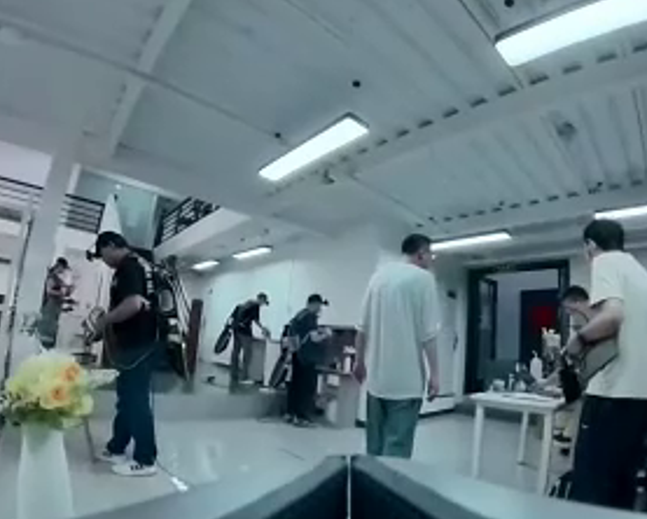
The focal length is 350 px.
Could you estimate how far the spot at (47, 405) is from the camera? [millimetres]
386 mm
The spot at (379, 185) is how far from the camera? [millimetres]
4023 mm
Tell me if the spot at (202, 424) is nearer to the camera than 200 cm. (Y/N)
N
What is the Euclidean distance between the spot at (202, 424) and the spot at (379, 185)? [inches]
135.1 in
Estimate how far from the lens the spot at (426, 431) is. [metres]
4.129 m
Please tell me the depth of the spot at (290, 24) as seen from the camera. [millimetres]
1984 mm
